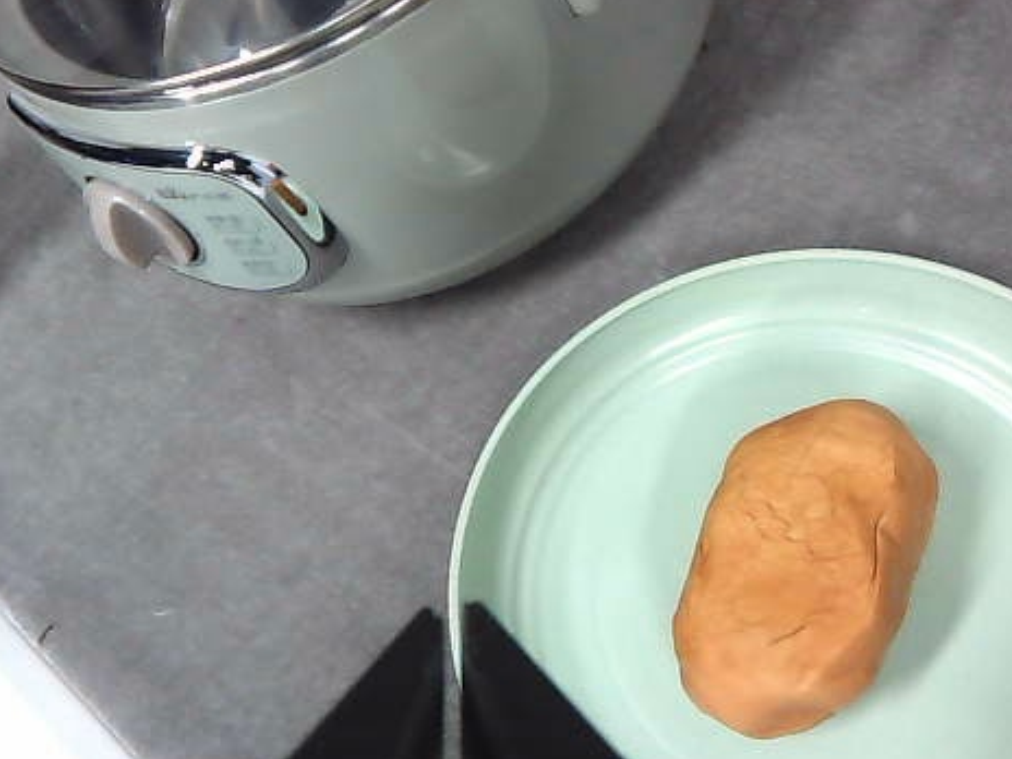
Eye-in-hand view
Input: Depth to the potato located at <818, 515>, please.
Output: Roughly 23.7 cm.
